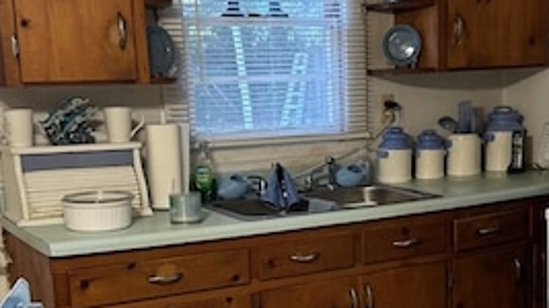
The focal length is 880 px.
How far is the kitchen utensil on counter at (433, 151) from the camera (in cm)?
398.8
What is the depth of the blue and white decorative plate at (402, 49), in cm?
390.8
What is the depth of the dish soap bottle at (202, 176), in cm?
354.7
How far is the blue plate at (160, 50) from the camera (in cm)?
337.3
